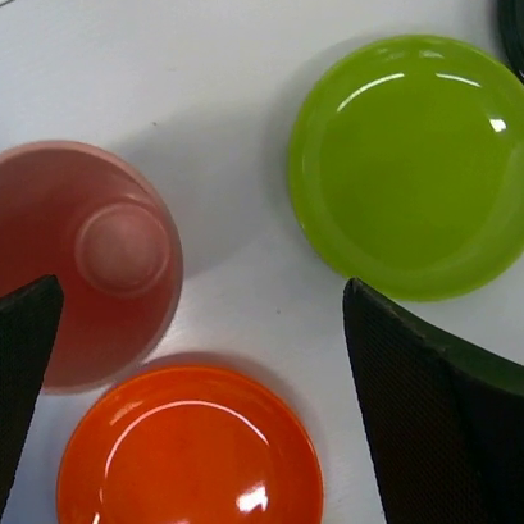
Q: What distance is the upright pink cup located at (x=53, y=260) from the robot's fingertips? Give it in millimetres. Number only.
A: 140
